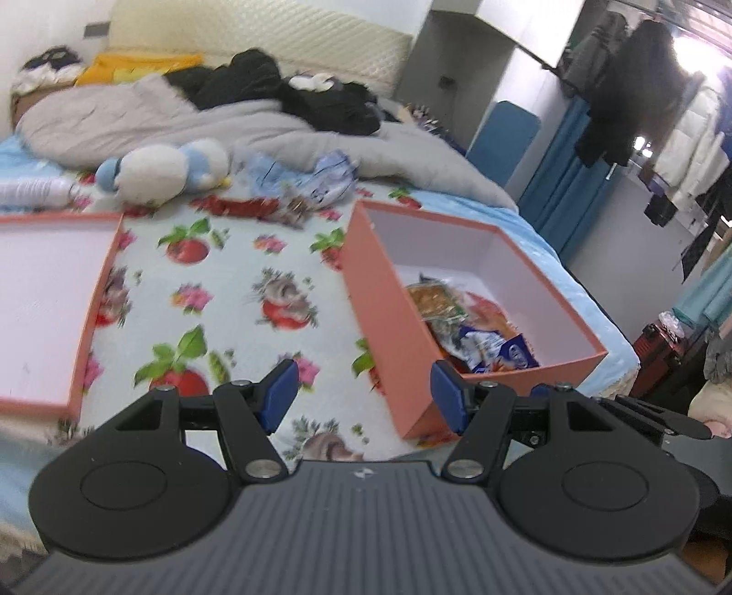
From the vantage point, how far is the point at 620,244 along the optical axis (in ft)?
6.16

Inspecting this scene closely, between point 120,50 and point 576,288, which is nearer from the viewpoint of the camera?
point 576,288

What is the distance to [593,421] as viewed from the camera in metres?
0.07

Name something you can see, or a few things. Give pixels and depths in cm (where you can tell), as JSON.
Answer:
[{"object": "plastic bottle", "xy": [32, 190]}, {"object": "orange box", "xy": [389, 316], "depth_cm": 39.3}, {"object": "grey duvet", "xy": [206, 124], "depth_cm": 66.8}]

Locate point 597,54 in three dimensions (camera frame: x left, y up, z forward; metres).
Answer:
(-1.110, 1.119, 1.059)

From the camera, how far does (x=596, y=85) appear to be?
1.14 meters

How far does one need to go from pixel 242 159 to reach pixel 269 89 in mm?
400

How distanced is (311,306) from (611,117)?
4.912ft

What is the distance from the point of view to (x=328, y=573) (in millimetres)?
36

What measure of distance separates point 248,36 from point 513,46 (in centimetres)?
153.0

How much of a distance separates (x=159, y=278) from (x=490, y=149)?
6.355 feet

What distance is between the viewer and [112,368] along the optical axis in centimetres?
29.3

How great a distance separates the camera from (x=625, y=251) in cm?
184.8

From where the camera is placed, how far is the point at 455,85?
6.525 feet

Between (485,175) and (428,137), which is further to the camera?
(485,175)

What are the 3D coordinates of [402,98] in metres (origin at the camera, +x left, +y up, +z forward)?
(-0.242, 1.252, 2.019)

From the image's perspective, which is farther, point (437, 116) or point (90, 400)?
point (437, 116)

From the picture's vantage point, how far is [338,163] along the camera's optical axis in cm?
68.4
